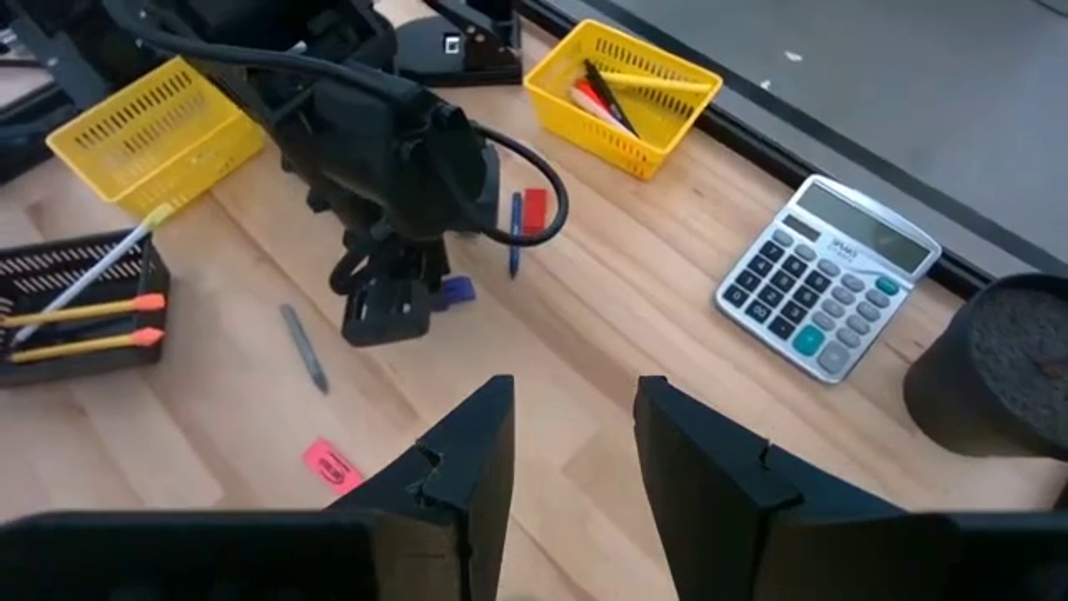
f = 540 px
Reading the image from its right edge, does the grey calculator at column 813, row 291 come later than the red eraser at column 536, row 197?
no
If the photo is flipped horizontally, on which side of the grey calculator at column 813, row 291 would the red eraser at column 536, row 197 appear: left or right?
right
